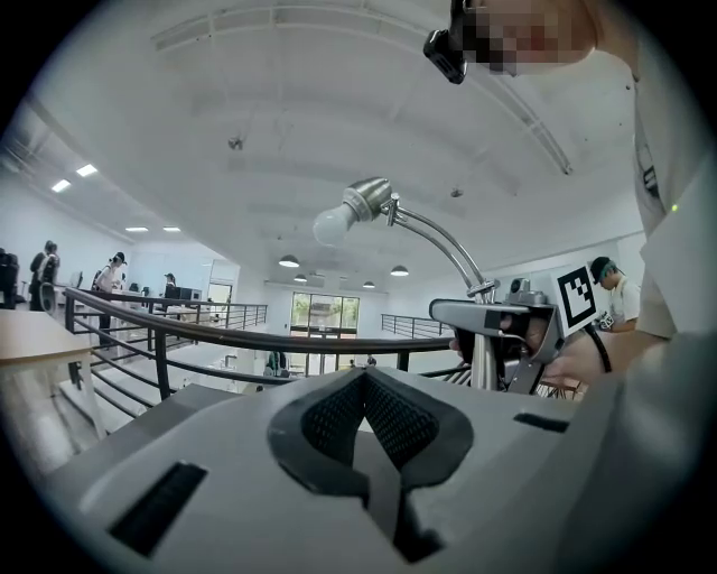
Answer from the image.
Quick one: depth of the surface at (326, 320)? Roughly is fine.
7.7 meters
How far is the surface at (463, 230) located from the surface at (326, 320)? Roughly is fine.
6.5 meters
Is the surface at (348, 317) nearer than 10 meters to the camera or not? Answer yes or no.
yes
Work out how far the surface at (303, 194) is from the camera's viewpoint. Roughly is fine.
3.7 meters
